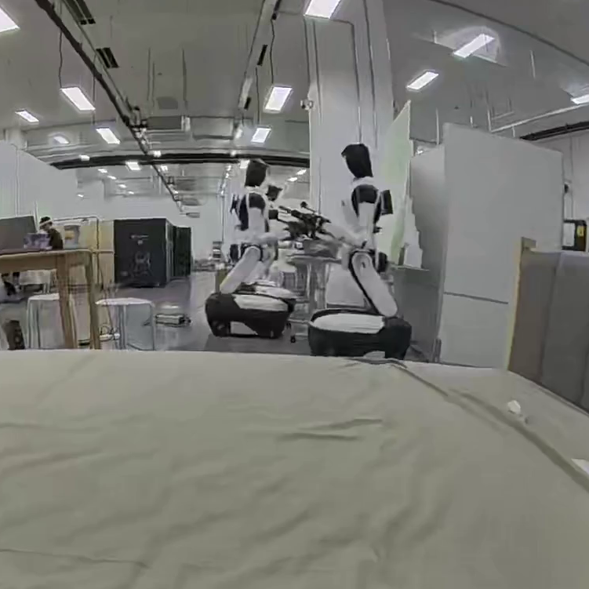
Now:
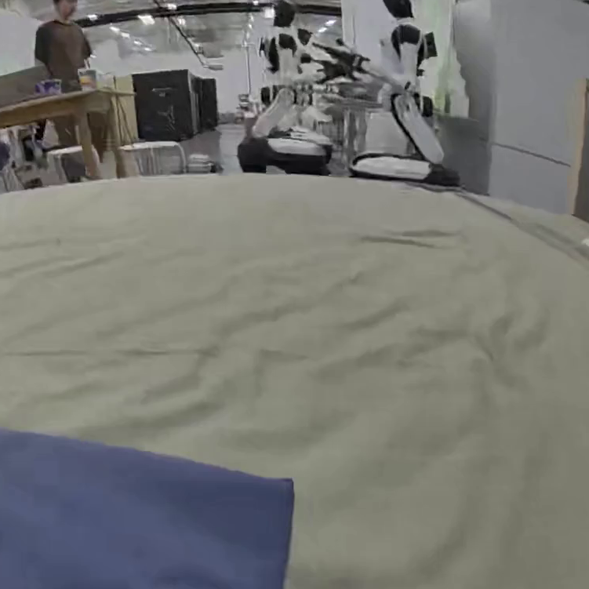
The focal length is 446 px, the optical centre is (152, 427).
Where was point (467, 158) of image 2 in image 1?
[419, 306]
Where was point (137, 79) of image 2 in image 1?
[118, 225]
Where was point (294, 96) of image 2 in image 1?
[260, 253]
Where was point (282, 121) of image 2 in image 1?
[249, 276]
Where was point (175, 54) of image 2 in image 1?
[156, 199]
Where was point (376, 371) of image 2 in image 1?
[273, 581]
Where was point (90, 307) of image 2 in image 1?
[52, 509]
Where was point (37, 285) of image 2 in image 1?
[9, 477]
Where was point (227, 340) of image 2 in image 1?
[158, 552]
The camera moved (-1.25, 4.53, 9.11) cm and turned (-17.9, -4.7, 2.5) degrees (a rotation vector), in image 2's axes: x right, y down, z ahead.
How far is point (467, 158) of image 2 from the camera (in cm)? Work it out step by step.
Same point in image 1: (419, 306)
Lens distortion: too large to triangulate
Depth by eye ≈ 228.1 cm
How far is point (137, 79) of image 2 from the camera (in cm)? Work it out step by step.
Same point in image 1: (118, 225)
Lens distortion: too large to triangulate
Depth by eye ≈ 582.4 cm
